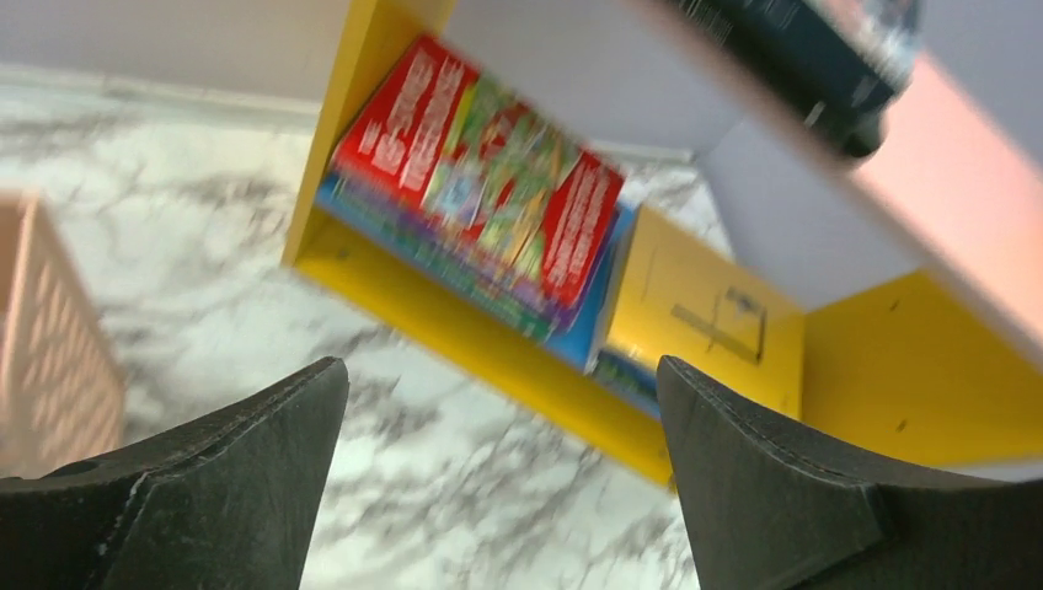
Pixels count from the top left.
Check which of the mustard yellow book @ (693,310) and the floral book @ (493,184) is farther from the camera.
mustard yellow book

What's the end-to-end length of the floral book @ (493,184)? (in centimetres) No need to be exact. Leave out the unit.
20

